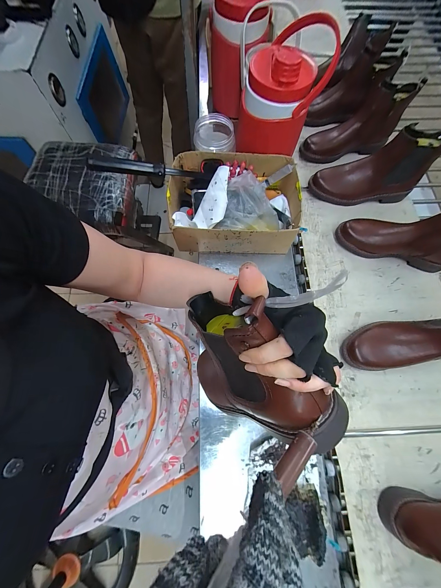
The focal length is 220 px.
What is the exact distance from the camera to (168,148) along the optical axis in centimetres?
166.1

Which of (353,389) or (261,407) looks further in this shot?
(353,389)

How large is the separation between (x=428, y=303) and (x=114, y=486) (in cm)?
72.4

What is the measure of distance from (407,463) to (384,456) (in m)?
0.044

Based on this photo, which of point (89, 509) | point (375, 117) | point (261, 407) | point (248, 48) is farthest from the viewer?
point (375, 117)

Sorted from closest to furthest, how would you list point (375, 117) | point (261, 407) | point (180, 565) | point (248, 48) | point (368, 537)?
point (180, 565) < point (261, 407) < point (368, 537) < point (248, 48) < point (375, 117)

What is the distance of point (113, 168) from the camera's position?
45.8cm

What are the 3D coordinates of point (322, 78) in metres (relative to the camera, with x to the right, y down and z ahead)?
(0.179, -0.380, 0.392)

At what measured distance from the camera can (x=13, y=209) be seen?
16.0cm

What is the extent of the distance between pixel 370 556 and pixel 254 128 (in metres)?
0.830

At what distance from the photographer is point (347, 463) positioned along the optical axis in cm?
43.8

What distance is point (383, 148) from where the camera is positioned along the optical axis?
533 millimetres

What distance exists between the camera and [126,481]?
322 mm

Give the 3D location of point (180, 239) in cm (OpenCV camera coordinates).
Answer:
(-8.6, -11.8, 48.1)

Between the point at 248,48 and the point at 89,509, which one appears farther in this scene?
the point at 248,48

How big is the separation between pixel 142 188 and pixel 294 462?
159.5 cm

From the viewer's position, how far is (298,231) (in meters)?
0.448

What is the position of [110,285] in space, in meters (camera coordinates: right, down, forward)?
(-0.135, -0.010, 0.274)

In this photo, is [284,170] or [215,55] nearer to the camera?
[284,170]

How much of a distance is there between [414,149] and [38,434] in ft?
2.619

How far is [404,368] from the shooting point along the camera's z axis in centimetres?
48.8

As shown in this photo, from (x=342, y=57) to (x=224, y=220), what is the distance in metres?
0.679

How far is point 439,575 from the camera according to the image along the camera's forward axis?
38.8 centimetres
